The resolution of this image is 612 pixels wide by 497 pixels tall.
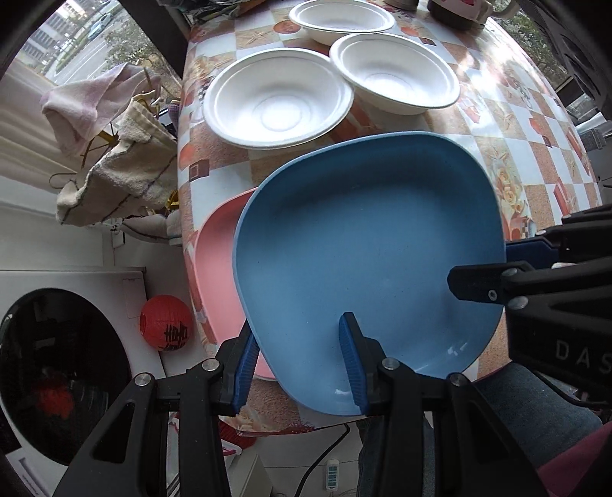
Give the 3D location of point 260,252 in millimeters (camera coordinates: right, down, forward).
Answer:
(-19, -4, 109)

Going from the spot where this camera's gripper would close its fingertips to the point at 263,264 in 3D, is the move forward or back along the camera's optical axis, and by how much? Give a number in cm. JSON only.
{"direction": "back", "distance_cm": 2.0}

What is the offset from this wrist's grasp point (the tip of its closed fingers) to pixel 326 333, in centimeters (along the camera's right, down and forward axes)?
(1.5, 0.6, -0.6)

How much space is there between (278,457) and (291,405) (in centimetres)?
86.7

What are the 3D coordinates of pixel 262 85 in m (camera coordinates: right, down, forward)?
(-0.040, -0.188, 0.198)

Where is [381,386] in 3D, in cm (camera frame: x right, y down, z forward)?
(2.7, 4.1, 6.6)

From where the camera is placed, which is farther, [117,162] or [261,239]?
[117,162]

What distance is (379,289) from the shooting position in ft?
0.407

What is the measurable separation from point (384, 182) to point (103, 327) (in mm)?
769

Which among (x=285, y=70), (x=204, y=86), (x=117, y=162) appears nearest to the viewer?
(x=285, y=70)

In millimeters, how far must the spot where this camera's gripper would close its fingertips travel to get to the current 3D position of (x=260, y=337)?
33

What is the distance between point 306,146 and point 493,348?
0.284 m

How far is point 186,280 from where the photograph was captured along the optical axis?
767 mm

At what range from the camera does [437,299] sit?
122mm

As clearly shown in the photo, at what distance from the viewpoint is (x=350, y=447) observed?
699 mm

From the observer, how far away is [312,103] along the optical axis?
204 millimetres

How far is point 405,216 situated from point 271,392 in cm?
18.3

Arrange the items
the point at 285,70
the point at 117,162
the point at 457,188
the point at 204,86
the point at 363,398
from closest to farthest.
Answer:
the point at 363,398 < the point at 457,188 < the point at 285,70 < the point at 204,86 < the point at 117,162

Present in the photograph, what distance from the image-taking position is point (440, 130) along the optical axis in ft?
0.623

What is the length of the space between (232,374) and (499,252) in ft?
0.476

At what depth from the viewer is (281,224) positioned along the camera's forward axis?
0.372 feet

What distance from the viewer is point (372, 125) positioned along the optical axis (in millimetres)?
198

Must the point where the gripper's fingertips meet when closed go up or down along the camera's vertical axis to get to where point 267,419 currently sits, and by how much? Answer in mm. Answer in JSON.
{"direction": "down", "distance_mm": 119}

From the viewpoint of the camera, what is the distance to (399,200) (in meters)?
0.118

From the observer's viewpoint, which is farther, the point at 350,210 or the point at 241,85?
the point at 241,85

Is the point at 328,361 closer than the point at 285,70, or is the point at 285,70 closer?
the point at 328,361

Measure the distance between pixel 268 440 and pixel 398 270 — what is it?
941mm
